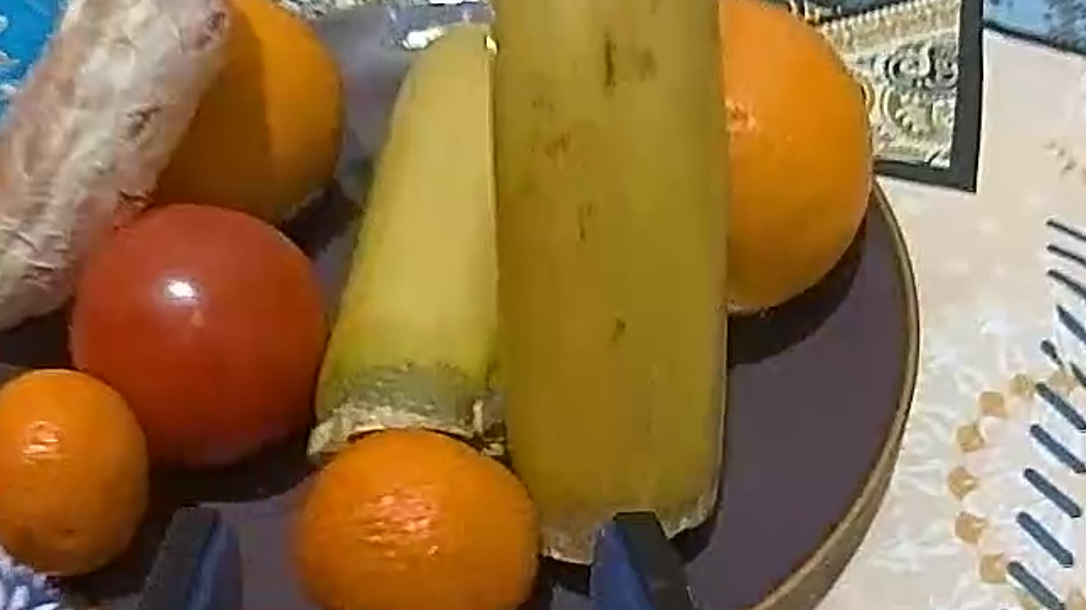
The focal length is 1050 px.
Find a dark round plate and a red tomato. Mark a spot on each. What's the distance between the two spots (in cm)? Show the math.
Dark round plate: at (817, 371), depth ≈ 19.0 cm
Red tomato: at (199, 310), depth ≈ 17.5 cm
Offset in the image plane ≈ 11.5 cm
Depth offset = 19.0 - 17.5 = 1.5 cm
Total distance = sqrt(offset in the image plane^2 + depth offset^2) = sqrt(11.5^2 + 1.5^2) = 11.6 cm
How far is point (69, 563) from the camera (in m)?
0.16
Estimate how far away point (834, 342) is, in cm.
19.1
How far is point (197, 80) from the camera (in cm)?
18.8
